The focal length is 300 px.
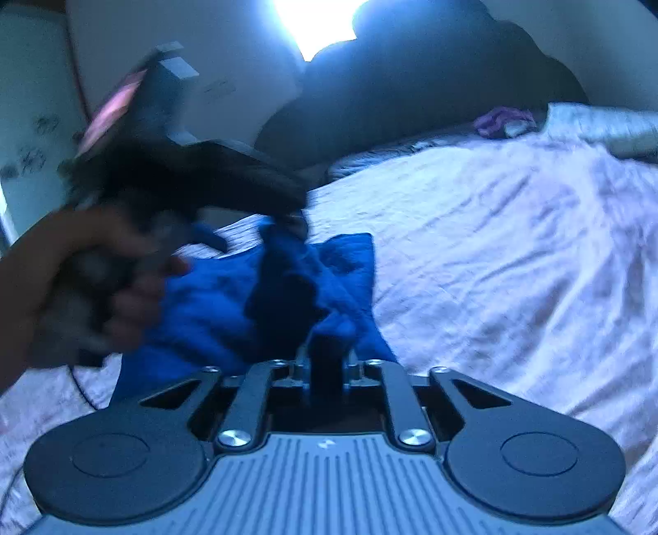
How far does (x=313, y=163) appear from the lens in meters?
1.387

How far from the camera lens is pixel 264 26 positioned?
111.3cm

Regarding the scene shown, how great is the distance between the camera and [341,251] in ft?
0.920

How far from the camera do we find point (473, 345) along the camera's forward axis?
15.3 centimetres

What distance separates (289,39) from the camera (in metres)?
1.155

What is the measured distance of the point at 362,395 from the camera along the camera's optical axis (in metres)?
0.083

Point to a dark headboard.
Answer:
(432,82)

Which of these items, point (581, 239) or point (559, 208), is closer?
point (581, 239)

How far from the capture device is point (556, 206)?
246 millimetres

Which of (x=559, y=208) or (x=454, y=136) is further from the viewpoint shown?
(x=454, y=136)

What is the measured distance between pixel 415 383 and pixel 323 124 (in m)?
1.423

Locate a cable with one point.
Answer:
(80,389)

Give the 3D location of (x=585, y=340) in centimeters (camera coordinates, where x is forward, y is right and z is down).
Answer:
(11.5, 13.5, 3.5)

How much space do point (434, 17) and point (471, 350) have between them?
1.642m

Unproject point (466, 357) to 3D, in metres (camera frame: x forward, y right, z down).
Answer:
(0.149, 0.076, 0.045)

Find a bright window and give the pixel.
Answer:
[316,24]

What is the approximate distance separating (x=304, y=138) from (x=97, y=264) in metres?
1.353

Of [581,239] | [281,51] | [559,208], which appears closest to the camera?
[581,239]

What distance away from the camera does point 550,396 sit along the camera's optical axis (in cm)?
10.3
